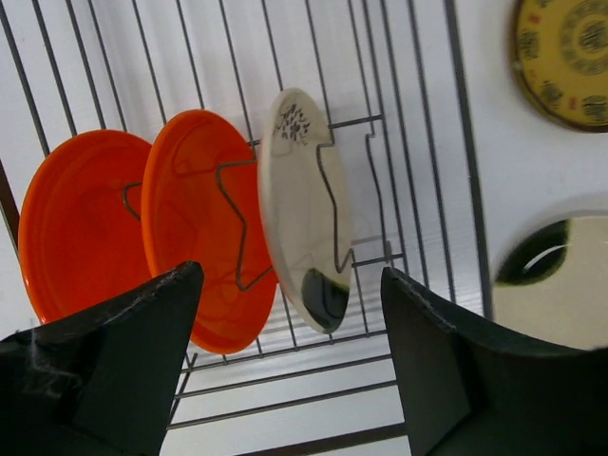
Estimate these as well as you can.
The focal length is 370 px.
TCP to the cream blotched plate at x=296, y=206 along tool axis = 5.1 cm
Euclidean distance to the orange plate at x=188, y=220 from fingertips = 7.6 cm
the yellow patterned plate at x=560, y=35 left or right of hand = right
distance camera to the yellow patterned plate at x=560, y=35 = 28.6 cm
